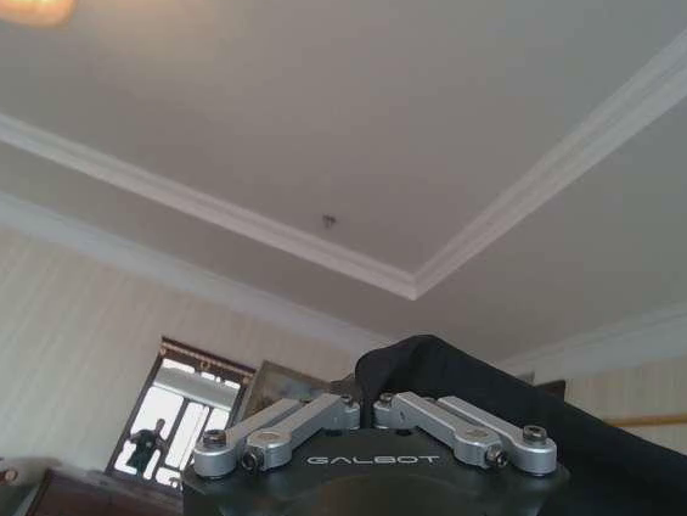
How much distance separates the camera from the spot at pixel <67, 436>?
Approximately 10.1ft
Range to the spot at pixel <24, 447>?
Approximately 9.8ft
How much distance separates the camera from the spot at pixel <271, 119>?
Approximately 6.9ft
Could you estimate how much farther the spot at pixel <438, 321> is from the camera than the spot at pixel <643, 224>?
Approximately 4.7ft
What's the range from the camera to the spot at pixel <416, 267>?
Approximately 9.6ft
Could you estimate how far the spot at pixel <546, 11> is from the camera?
Approximately 4.5ft
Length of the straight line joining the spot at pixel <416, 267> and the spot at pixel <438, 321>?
Approximately 1.8ft
